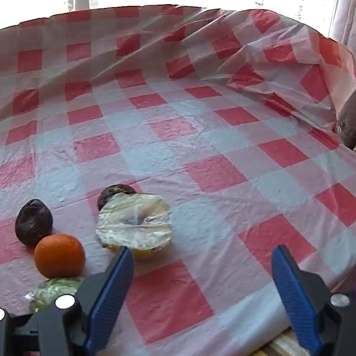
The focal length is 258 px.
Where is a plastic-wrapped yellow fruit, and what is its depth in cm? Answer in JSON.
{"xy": [135, 225], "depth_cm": 18.9}
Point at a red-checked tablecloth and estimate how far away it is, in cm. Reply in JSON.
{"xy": [205, 145], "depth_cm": 33.0}
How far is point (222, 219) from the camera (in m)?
0.240
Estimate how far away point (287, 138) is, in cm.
36.5
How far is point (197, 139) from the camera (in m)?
0.340
